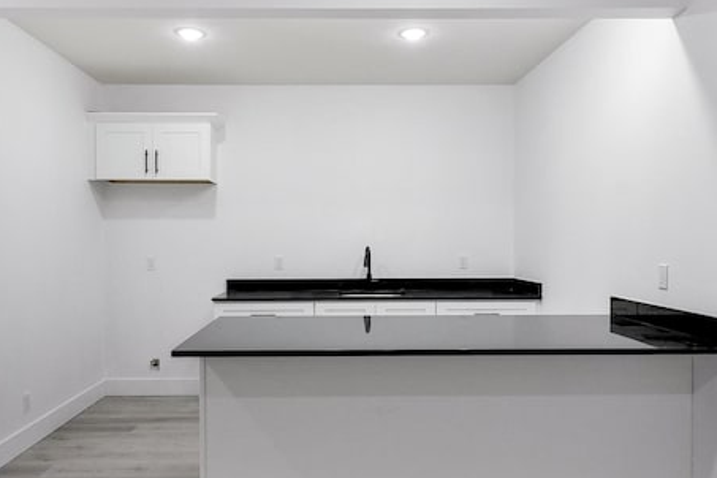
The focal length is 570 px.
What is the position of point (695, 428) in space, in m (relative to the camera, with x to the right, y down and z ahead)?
(1.37, 0.77, 2.35)

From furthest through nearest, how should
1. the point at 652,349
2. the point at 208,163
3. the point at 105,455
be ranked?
the point at 208,163, the point at 105,455, the point at 652,349

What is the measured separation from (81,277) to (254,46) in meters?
2.11

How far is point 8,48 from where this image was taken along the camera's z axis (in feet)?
10.7

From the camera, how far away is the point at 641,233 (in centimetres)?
270

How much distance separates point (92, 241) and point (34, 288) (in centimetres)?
91

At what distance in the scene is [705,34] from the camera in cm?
229

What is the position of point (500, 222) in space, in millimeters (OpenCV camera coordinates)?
(1162, -134, 4704)

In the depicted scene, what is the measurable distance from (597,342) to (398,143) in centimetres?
284

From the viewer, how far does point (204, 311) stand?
4592mm

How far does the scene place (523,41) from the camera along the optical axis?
3644 millimetres

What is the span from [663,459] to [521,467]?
1.92 feet

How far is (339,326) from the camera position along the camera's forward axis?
2.50 m

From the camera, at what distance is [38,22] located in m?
3.28

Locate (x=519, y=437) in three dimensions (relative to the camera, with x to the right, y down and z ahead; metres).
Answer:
(0.66, 0.81, 2.33)

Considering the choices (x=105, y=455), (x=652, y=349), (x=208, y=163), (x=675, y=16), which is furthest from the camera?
(x=208, y=163)

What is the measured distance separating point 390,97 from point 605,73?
193cm

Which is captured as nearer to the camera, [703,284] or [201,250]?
[703,284]

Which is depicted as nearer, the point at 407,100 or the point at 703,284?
the point at 703,284

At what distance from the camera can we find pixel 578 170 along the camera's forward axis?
3389mm

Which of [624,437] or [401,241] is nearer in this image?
[624,437]

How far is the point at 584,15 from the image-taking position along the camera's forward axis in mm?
2448

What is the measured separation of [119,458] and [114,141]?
2341 mm
